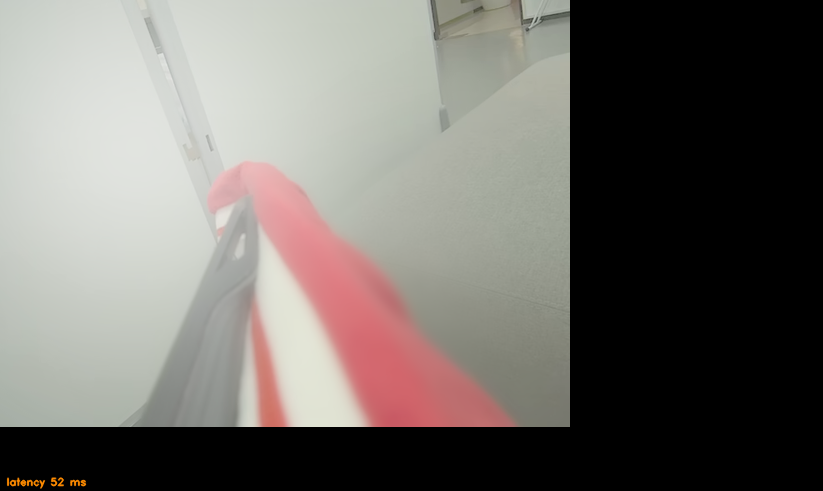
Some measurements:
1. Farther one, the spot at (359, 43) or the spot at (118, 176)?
the spot at (359, 43)
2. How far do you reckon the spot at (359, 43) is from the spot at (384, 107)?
0.21 metres
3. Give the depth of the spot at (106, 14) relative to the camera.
0.64 metres
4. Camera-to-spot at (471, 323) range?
0.48 metres
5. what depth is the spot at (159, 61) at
0.72 metres
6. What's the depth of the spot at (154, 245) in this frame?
0.76 metres
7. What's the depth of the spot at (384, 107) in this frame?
1.20 metres
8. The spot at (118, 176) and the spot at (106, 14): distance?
0.27 metres
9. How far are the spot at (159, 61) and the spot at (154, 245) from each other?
0.34 metres
